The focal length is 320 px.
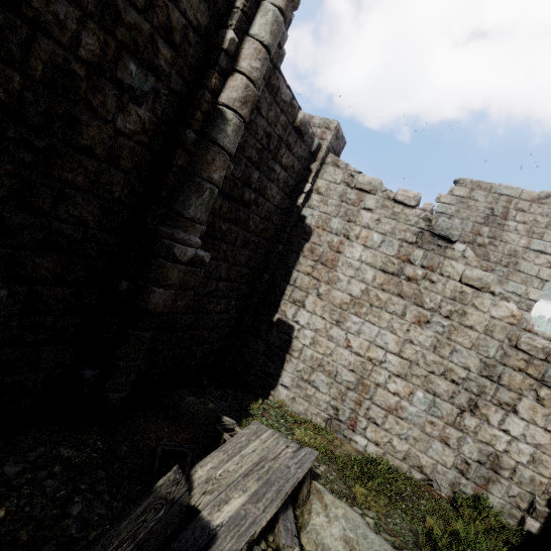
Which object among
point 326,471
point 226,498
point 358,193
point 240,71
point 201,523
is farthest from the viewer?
point 358,193

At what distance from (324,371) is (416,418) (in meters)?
2.59

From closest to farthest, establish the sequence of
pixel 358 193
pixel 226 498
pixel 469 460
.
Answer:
pixel 226 498 → pixel 469 460 → pixel 358 193

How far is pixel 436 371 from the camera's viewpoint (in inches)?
318

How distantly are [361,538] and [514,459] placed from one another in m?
5.02

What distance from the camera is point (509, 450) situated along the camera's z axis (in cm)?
732

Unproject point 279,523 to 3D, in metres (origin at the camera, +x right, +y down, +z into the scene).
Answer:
(0.05, 3.64, 4.55)

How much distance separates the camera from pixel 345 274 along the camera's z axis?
9269 mm

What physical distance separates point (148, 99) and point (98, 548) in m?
5.50

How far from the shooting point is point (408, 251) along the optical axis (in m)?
8.74

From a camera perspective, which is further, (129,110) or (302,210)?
(302,210)

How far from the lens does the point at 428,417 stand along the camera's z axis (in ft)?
26.2

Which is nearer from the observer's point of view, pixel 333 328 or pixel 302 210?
pixel 333 328

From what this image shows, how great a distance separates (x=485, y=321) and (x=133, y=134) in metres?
8.46

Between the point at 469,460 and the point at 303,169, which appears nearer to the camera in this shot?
the point at 469,460

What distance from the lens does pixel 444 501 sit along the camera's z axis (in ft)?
24.4

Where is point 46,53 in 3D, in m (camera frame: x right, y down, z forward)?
(-2.48, -2.39, 3.64)

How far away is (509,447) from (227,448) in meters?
6.67

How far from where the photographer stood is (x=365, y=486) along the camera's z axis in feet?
22.3

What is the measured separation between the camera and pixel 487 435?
7.51 metres

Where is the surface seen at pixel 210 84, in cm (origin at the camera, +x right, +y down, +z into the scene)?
(-104, -304, 534)

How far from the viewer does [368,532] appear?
4.73m

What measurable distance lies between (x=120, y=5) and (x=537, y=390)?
34.1ft
